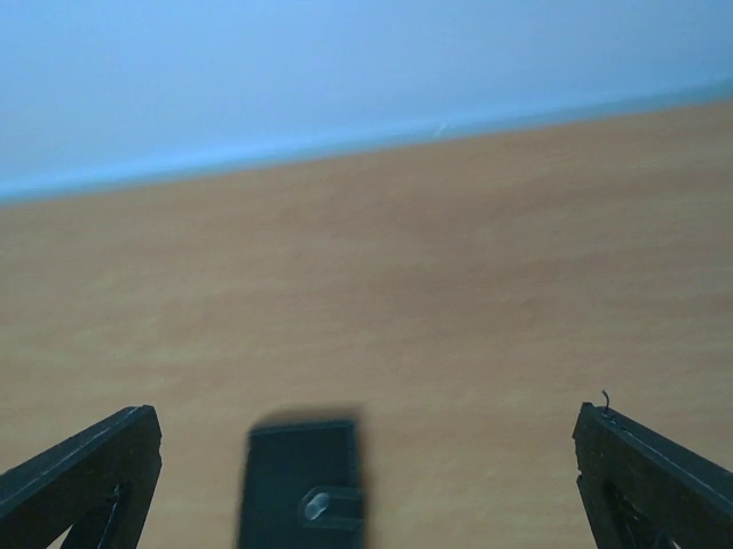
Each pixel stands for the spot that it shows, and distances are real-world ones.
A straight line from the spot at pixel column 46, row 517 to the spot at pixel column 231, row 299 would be 31.4 centimeters long.
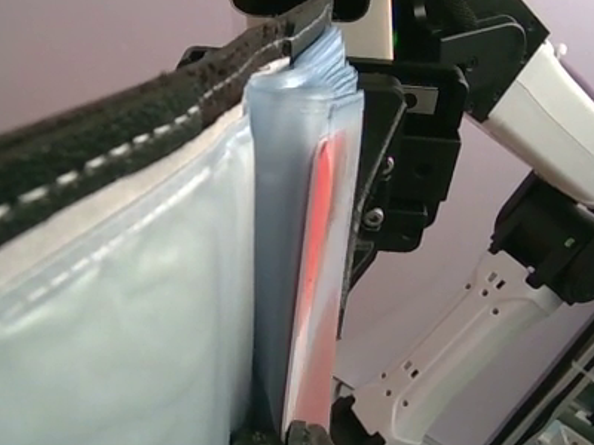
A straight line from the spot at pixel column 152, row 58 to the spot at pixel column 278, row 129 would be 78.2 centimeters long.
